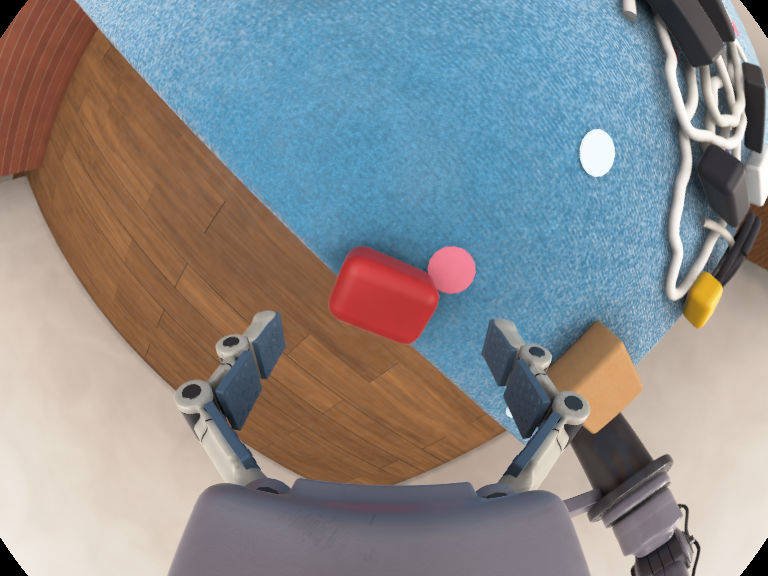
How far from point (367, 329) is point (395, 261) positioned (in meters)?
0.05

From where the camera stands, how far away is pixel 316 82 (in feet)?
0.51

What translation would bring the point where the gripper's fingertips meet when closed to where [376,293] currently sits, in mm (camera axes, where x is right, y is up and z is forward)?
(-5, 20, 34)

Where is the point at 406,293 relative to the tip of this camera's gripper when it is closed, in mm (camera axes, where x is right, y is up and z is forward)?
(14, 20, 35)

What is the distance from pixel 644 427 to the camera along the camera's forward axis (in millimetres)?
768

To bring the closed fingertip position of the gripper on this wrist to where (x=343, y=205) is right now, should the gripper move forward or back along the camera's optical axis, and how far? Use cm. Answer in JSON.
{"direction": "forward", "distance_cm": 5.6}

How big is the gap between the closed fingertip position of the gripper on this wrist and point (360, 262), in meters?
0.05

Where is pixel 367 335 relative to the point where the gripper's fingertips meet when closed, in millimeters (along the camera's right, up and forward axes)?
(-69, -175, 1006)

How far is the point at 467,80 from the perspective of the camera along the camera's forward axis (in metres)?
0.15

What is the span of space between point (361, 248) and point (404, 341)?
71mm

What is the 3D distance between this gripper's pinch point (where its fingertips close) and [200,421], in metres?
0.09

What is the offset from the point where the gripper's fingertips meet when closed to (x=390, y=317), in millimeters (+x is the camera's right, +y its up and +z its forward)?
(4, 5, 41)

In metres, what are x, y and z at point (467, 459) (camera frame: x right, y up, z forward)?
(0.530, -1.088, 1.463)

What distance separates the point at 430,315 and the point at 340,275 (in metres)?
0.07

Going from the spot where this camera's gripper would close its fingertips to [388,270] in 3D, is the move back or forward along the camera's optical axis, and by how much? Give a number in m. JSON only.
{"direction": "forward", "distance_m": 0.035}

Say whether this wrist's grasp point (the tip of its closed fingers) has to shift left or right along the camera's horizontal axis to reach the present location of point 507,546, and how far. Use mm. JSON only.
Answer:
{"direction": "right", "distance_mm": 20}

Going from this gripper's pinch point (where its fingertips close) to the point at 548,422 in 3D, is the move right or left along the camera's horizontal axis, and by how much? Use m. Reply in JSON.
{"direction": "right", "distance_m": 0.052}

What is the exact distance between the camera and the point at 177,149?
0.82 meters

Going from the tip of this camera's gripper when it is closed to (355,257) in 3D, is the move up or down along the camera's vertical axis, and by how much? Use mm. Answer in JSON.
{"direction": "up", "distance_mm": 43}

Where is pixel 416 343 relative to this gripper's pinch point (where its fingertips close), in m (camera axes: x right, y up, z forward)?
(0.029, -0.026, 0.104)
